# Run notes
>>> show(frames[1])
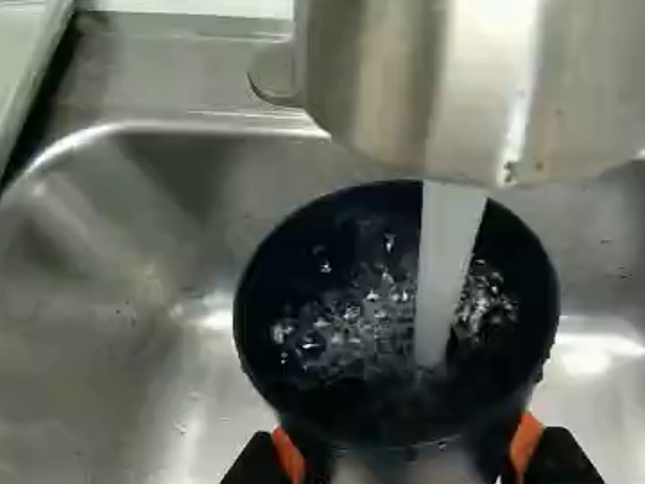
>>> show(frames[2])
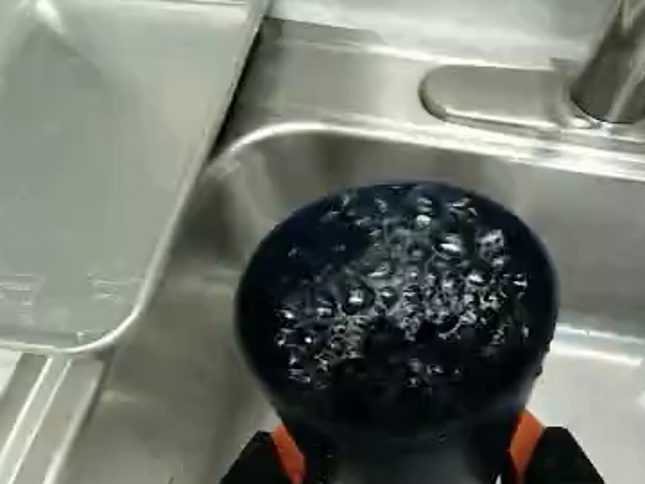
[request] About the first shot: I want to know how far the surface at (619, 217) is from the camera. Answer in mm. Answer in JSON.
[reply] {"value_mm": 301}
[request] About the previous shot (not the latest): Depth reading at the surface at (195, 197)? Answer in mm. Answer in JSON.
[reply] {"value_mm": 364}
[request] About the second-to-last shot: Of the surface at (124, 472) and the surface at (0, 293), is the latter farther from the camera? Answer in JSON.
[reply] {"value": false}
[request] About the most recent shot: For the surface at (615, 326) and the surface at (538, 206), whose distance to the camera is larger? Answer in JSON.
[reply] {"value": "surface at (615, 326)"}
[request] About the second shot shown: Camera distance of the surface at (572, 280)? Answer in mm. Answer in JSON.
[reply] {"value_mm": 365}
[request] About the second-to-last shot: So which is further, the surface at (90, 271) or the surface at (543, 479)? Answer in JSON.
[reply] {"value": "surface at (90, 271)"}
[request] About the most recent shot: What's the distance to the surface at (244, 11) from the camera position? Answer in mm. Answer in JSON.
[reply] {"value_mm": 395}
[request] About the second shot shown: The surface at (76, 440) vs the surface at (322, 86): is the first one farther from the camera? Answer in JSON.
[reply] {"value": false}
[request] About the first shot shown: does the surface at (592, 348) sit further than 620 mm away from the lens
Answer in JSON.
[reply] {"value": false}
